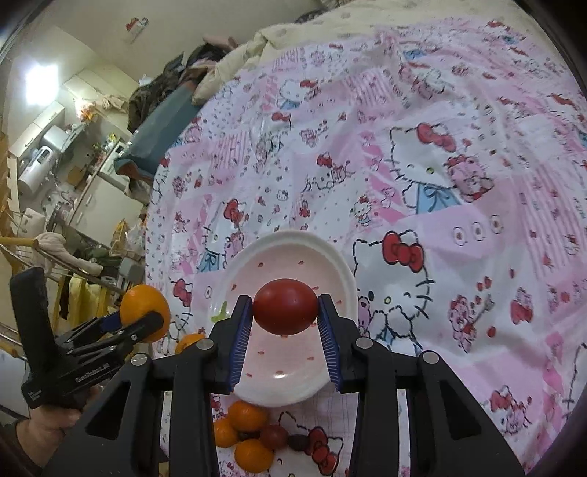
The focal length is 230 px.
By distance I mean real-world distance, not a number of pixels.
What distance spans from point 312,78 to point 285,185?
0.328 m

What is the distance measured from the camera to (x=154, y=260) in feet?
1.481

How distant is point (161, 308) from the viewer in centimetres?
19.7

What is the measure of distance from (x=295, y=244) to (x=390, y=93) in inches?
11.33

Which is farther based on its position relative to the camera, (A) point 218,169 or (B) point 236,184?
(A) point 218,169

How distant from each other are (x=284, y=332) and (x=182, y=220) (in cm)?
38.1

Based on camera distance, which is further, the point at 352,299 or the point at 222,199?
the point at 222,199

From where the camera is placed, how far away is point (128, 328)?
0.155 meters

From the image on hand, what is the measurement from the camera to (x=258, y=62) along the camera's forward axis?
578mm

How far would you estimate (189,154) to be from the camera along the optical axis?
47.3 cm

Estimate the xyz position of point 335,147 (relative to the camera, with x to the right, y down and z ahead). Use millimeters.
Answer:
(73, -139, 297)

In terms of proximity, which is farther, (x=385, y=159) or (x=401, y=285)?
(x=385, y=159)

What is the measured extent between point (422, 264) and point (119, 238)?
220.2 cm

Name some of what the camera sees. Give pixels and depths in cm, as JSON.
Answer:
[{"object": "plate", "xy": [293, 382], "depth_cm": 19.5}, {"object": "orange", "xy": [143, 309], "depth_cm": 18.2}, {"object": "red tomato", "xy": [285, 306], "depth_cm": 11.4}]

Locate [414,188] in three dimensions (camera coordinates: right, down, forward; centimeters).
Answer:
(13.8, -5.9, 20.8)

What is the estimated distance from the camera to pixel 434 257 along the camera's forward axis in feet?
0.555

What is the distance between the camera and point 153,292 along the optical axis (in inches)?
7.86

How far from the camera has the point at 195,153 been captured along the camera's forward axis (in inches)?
18.76
